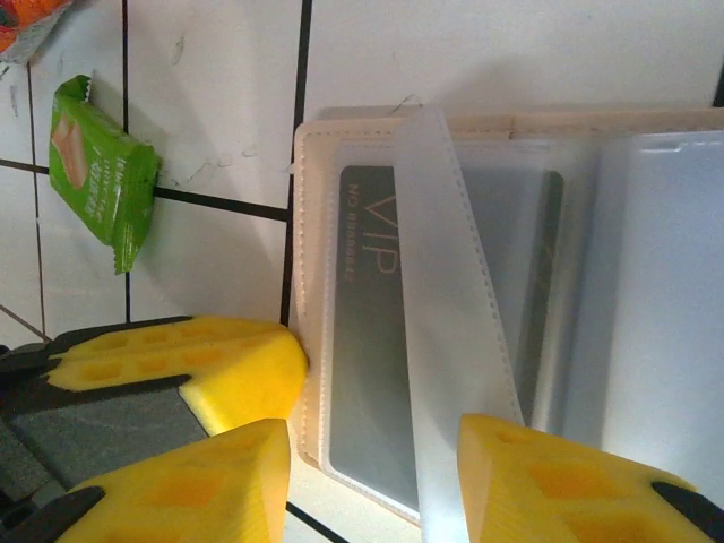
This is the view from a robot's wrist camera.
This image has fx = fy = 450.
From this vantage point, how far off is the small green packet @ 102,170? approx. 6.8 inches
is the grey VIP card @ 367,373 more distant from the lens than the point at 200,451 yes
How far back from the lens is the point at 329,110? approx. 4.9 inches
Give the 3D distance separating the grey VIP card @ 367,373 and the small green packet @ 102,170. approx. 5.3 inches
